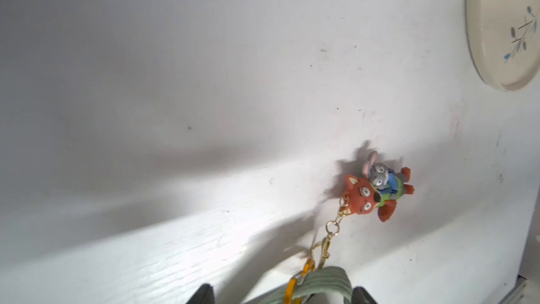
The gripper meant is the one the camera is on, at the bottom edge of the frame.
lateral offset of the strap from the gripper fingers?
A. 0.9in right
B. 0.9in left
A. 0.9in right
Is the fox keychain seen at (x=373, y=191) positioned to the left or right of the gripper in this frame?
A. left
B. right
B. right
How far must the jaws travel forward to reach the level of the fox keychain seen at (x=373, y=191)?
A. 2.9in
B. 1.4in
A. 2.9in
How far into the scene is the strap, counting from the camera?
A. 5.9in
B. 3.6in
A. 5.9in
